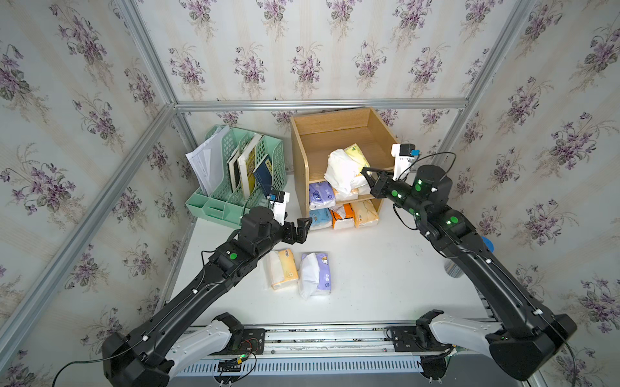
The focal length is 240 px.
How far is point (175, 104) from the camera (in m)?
0.939
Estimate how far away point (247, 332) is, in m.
0.758
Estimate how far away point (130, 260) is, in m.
0.755
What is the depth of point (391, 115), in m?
1.042
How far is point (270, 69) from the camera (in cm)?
88.7
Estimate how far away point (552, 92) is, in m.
0.672
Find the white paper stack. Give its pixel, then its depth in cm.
(207, 161), 93.1 cm
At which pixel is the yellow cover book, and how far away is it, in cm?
(247, 160), 91.8 cm
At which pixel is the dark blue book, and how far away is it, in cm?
(263, 173), 103.0 cm
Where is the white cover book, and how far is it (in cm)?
(233, 163), 97.4 cm
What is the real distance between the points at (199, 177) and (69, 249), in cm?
46.2
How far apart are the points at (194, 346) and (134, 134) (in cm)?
68.3
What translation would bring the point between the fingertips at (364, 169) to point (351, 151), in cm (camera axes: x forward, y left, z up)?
3.2, 3.1, 5.6
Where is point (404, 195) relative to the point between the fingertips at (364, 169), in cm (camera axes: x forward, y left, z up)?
-10.1, -7.3, -7.4
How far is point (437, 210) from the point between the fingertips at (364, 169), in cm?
22.6
